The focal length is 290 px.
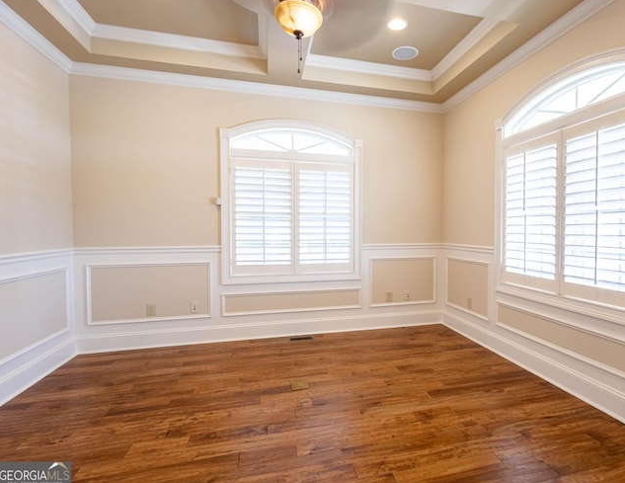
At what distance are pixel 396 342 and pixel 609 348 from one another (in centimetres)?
172

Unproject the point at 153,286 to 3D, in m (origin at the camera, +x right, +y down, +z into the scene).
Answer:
(-1.72, 0.49, 3.13)

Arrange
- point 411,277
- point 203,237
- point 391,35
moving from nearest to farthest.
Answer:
point 391,35 → point 203,237 → point 411,277

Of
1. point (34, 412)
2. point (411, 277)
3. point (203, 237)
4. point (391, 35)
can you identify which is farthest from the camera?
point (411, 277)

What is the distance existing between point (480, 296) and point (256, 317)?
8.43 feet

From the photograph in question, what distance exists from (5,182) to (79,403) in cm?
176

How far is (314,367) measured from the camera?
2.65 m

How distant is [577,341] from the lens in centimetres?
224

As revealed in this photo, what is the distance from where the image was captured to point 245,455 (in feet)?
5.34

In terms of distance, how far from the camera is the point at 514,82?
2741mm

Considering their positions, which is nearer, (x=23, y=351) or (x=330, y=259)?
(x=23, y=351)

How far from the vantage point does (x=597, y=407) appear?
2042 mm

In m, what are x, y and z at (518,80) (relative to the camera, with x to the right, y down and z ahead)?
(1.93, -1.51, 2.70)

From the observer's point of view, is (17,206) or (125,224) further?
(125,224)

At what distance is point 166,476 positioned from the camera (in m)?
1.49

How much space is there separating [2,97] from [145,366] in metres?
2.44

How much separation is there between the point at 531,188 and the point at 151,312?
3.95m

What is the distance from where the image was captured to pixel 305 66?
3.11m

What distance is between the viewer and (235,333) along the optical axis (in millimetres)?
3327

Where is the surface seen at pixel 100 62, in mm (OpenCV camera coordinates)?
(-2093, -1761, 2860)

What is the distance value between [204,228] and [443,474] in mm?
2902

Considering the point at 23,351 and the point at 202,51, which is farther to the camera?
the point at 202,51

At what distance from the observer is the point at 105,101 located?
295cm
